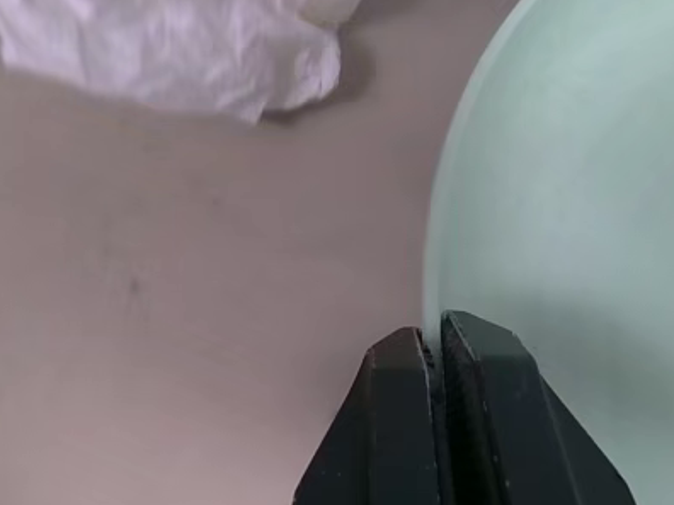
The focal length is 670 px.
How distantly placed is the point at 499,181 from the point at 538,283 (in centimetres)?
1.9

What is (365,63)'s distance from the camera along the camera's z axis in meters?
0.143

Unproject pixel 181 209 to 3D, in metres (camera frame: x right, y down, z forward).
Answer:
(-0.033, -0.009, 0.146)

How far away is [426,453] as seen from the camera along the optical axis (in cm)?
6.5

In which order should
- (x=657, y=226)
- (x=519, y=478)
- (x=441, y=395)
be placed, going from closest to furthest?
(x=519, y=478) < (x=441, y=395) < (x=657, y=226)

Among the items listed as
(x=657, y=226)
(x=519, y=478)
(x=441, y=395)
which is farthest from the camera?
(x=657, y=226)

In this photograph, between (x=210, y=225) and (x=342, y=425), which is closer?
(x=342, y=425)

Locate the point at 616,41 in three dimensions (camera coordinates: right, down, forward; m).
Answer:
(0.051, -0.039, 0.122)

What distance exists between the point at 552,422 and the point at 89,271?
4.25 inches

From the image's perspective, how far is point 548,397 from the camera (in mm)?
73

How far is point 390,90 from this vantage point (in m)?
0.138

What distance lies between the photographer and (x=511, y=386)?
72 mm

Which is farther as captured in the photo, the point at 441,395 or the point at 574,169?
the point at 574,169

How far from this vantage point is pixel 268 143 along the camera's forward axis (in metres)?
0.145

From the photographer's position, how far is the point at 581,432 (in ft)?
0.230

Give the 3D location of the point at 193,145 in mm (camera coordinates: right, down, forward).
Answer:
(-31, -23, 147)

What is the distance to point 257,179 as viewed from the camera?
5.68 inches

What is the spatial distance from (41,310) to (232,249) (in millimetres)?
42

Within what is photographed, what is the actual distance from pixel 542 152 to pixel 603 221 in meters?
0.016

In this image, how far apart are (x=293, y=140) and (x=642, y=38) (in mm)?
70

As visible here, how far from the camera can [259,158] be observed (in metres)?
0.145

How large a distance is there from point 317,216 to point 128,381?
0.052 metres

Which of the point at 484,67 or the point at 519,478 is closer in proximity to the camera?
the point at 519,478
